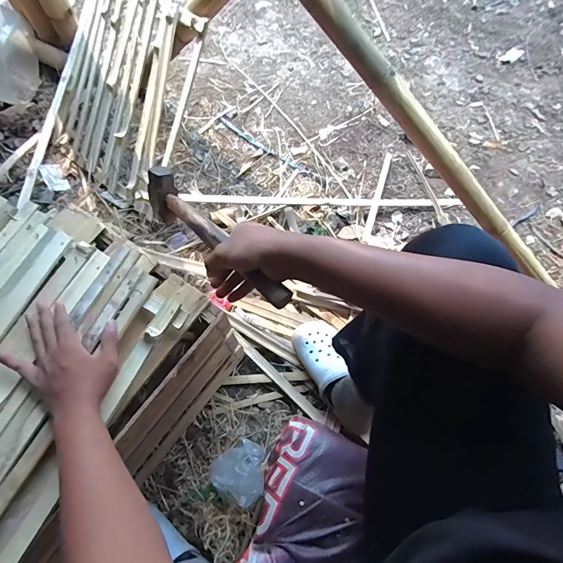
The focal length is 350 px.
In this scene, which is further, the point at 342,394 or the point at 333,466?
the point at 342,394

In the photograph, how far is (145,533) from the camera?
337 mm

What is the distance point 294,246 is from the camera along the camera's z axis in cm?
37.7

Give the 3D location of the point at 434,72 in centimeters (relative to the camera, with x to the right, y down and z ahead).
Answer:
(54.0, -74.2, 128.4)

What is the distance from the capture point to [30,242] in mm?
574

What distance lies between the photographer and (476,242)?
1.391ft

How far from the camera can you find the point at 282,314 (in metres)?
0.900

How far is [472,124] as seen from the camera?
1184 mm

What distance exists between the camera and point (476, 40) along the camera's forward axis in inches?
53.25

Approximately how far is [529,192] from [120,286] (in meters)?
1.181

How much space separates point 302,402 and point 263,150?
779 mm

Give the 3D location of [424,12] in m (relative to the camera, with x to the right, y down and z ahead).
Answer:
(0.553, -1.042, 1.409)

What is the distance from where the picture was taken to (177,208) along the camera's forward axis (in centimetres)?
47.9

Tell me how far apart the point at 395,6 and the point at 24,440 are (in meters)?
1.806

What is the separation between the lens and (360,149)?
1.160 m

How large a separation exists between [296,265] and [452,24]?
1.528 metres

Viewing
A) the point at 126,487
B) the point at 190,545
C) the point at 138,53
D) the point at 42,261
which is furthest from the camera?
the point at 138,53

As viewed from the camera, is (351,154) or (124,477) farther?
(351,154)

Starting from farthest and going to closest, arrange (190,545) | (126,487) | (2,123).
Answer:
(2,123)
(190,545)
(126,487)

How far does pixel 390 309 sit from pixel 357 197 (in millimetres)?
769

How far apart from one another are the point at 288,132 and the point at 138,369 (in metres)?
0.944

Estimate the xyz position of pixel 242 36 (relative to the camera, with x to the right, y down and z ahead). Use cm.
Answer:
(-14.9, -92.1, 133.9)

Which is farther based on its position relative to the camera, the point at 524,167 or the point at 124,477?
the point at 524,167
